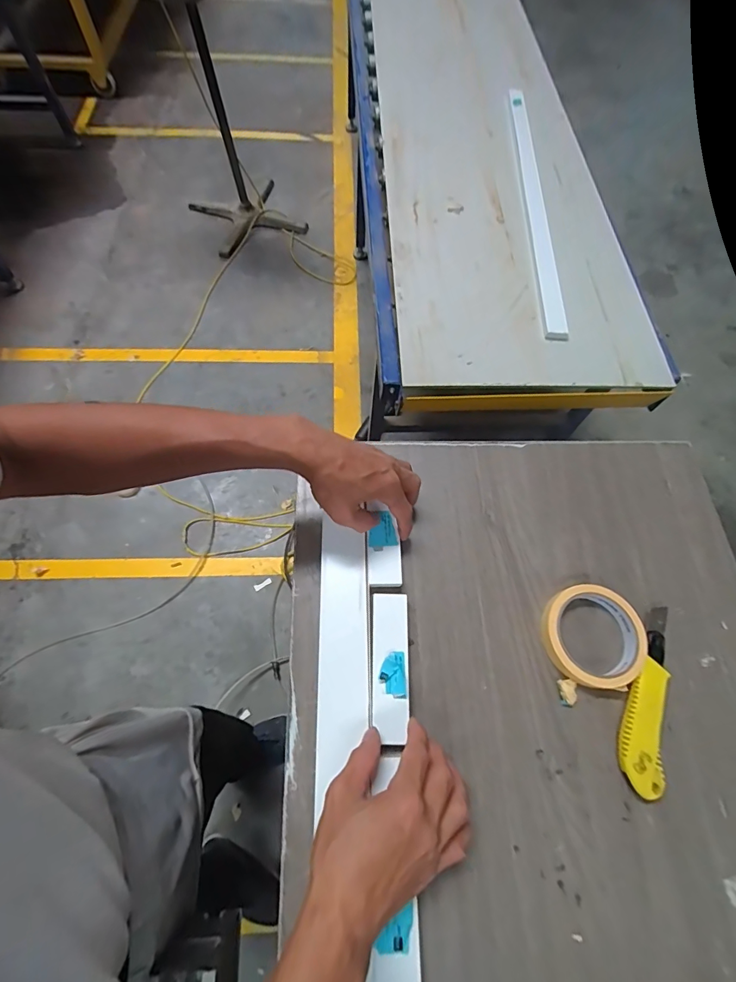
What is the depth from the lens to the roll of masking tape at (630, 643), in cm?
42.9
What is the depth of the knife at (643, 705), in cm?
41.4
